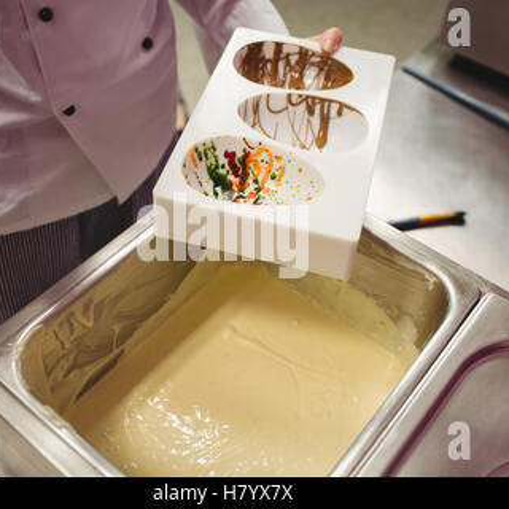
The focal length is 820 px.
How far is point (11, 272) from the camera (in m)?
0.867
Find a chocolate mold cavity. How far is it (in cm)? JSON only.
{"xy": [250, 172], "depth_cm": 69.3}
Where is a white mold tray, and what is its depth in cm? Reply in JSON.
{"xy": [279, 153], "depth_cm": 67.7}
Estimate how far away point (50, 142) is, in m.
0.808
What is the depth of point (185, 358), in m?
0.778
